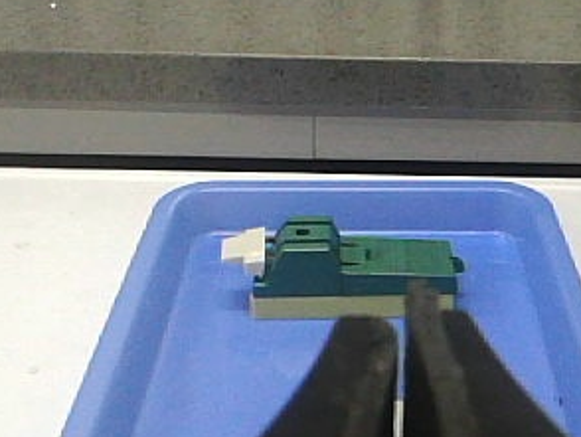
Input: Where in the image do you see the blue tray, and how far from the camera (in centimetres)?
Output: 174,404, 51.3 cm
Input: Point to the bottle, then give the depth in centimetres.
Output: Not in this picture.
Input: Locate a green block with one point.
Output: 354,269
